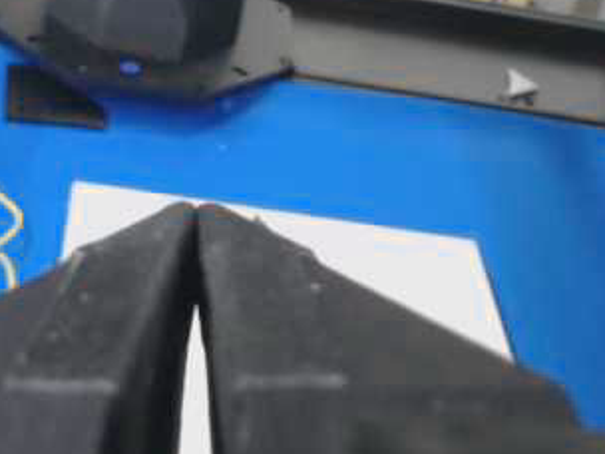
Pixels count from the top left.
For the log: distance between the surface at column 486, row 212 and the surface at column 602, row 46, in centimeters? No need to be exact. 28 cm
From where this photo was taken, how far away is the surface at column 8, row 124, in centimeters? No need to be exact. 68 cm
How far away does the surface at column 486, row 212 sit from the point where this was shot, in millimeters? 709 mm
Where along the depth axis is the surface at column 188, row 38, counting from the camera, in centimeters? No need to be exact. 71 cm
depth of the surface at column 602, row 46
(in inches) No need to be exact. 37 in
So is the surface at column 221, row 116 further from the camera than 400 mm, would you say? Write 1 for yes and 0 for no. 1
